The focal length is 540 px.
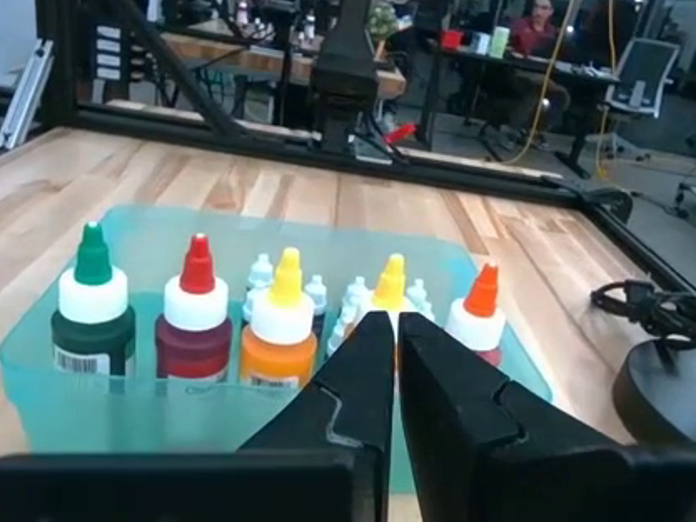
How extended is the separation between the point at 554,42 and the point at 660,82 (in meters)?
0.749

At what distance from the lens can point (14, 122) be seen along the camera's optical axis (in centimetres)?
65.2

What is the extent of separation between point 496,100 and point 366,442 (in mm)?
3880

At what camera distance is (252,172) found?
0.676m

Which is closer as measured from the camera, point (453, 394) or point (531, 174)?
point (453, 394)

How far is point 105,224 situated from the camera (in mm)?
351

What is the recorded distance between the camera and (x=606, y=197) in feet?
2.427

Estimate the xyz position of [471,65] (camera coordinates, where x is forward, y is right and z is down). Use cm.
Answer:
(355.7, 81.9, -129.6)

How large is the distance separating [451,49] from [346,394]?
3.456 meters

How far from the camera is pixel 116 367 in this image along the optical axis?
228mm

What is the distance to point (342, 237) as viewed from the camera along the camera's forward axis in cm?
39.6

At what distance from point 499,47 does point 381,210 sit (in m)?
2.982

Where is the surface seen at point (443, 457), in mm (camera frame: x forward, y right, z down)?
(77, 14, 28)

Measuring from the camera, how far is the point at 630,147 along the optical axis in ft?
13.333

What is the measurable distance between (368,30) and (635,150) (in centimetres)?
408.8

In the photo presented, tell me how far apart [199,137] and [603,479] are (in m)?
0.745

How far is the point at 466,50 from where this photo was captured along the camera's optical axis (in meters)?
3.220

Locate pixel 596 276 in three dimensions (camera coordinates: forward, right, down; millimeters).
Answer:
(563, 261, 16)

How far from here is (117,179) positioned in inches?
23.22

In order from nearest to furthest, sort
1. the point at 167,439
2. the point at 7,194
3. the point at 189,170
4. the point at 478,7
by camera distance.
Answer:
the point at 167,439 → the point at 7,194 → the point at 189,170 → the point at 478,7

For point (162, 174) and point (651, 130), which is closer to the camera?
point (162, 174)

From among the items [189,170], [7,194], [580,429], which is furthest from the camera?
[189,170]

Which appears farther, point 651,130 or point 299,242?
point 651,130
